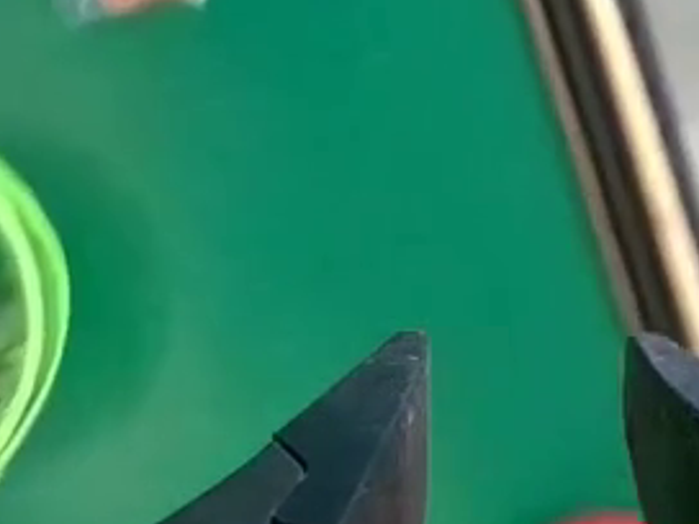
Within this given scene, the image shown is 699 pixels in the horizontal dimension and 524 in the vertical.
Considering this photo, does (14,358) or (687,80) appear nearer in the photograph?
(14,358)

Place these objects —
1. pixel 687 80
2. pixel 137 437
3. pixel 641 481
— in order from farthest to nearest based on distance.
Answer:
pixel 687 80
pixel 137 437
pixel 641 481

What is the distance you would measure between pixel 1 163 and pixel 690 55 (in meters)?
1.174

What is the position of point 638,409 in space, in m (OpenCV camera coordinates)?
(0.034, 0.017, 0.095)

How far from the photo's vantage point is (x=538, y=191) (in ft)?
1.409

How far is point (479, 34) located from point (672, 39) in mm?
1005

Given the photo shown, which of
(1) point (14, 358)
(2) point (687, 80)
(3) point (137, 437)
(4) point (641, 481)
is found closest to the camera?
(4) point (641, 481)

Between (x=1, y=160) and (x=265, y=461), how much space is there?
37.3 cm

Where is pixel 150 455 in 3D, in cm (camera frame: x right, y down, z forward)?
(-9.0, 9.0, 40.8)

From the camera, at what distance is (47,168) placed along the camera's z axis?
16.15 inches

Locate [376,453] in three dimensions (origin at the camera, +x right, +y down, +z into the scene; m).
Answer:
(0.003, 0.017, 0.074)

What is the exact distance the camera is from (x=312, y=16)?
0.423 metres

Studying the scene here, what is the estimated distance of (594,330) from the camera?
42.9cm

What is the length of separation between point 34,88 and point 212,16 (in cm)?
8.9

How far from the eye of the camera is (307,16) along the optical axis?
42.3 centimetres

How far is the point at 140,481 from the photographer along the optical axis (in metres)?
0.407

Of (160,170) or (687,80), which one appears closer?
(160,170)

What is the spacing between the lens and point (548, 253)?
42.9 cm

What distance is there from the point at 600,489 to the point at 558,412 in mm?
46

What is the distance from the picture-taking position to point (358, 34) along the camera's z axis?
425 millimetres

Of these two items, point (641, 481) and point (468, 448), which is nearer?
point (641, 481)

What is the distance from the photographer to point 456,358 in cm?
42.2

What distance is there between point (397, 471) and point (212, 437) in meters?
0.342
